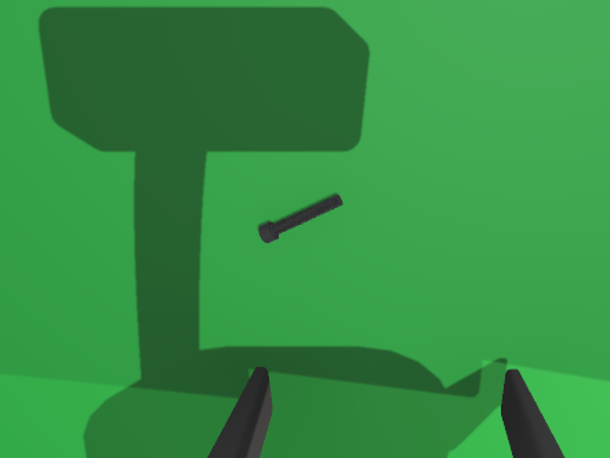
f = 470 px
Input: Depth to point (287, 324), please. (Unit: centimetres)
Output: About 13.0 centimetres
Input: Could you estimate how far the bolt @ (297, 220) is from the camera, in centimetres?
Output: About 11.2 centimetres
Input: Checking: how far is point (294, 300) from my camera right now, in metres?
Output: About 0.127 metres
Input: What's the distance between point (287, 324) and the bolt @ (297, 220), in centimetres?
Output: About 3.4 centimetres
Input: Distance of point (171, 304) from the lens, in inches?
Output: About 5.2 inches
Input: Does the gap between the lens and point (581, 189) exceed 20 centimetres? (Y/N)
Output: N
